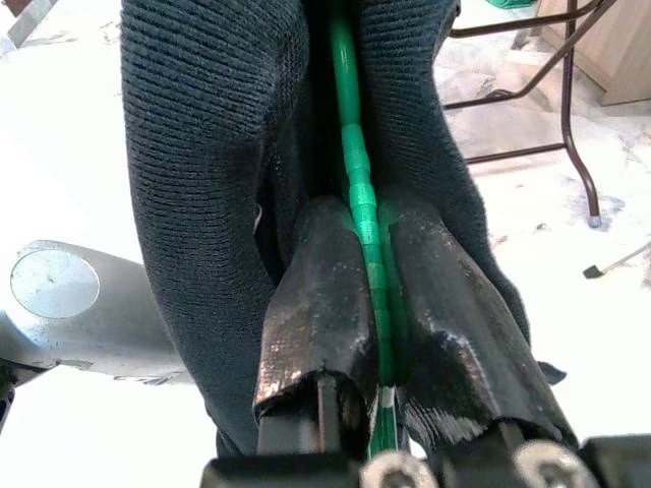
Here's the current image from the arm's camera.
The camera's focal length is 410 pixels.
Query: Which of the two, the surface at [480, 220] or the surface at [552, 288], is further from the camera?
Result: The surface at [552, 288].
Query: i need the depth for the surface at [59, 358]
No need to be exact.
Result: 0.26 m.
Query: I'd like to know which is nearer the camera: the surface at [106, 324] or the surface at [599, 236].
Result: The surface at [106, 324].
